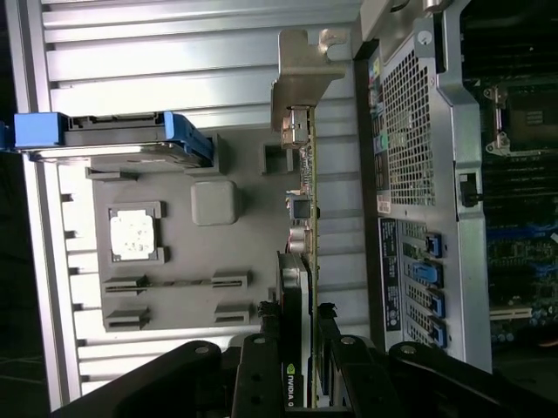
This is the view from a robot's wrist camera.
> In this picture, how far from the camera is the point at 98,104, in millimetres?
approx. 364 mm
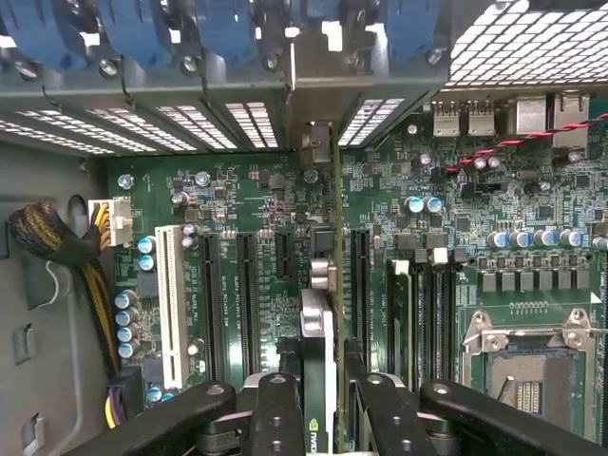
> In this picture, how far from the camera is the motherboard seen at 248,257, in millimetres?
approx. 203 mm
